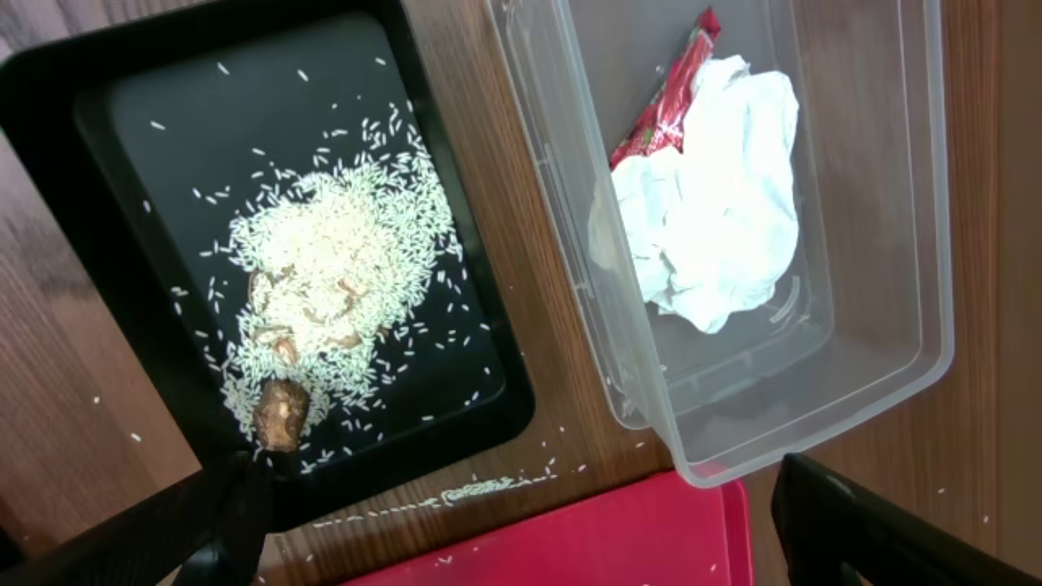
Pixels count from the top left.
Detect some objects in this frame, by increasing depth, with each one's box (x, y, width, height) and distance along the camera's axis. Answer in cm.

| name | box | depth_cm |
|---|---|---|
| black tray | [0, 0, 534, 531] | 27.5 |
| brown chunk | [254, 379, 55, 74] | 30.6 |
| brown chunk | [251, 326, 42, 19] | 31.2 |
| red shiny wrapper | [611, 8, 109, 163] | 31.4 |
| brown chunk | [274, 337, 24, 29] | 31.6 |
| white crumpled tissue | [612, 55, 186, 279] | 32.8 |
| clear plastic container | [488, 0, 466, 487] | 36.1 |
| red cutting board | [348, 472, 406, 114] | 42.1 |

